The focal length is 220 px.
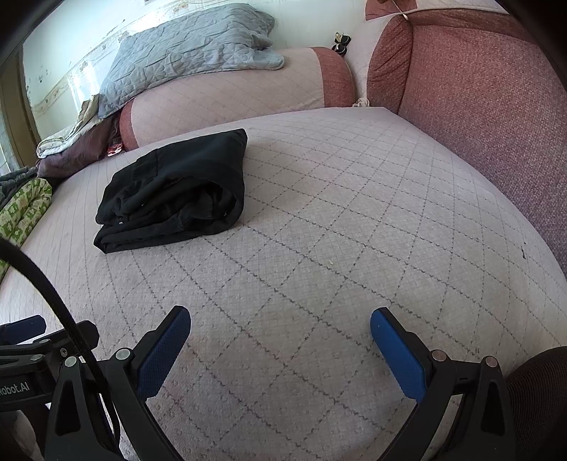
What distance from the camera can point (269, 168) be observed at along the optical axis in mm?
273

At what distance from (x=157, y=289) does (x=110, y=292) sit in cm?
6.2

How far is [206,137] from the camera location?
0.253 m

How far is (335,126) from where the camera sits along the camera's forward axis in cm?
37.5

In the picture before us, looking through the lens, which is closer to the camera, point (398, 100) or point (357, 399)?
point (357, 399)

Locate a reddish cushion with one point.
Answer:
(478, 99)

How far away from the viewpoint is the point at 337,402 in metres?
0.091

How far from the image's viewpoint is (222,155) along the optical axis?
0.189 m

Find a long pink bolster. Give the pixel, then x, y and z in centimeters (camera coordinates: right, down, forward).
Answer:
[230,103], at (-14.7, -40.9, 52.6)

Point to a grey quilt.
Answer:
(184, 46)

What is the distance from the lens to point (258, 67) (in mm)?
458

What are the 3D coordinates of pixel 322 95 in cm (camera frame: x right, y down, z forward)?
(11.9, -43.0, 51.8)

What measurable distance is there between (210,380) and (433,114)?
66.0 centimetres

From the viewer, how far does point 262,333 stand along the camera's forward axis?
125mm

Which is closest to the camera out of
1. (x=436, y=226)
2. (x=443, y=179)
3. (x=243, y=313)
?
(x=243, y=313)

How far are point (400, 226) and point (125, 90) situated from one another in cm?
86.2

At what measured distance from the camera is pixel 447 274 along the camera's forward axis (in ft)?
0.413

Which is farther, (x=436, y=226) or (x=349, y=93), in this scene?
(x=349, y=93)

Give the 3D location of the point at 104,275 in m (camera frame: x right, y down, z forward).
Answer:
(-0.192, 0.034, 0.176)

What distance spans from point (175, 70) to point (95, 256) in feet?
1.976
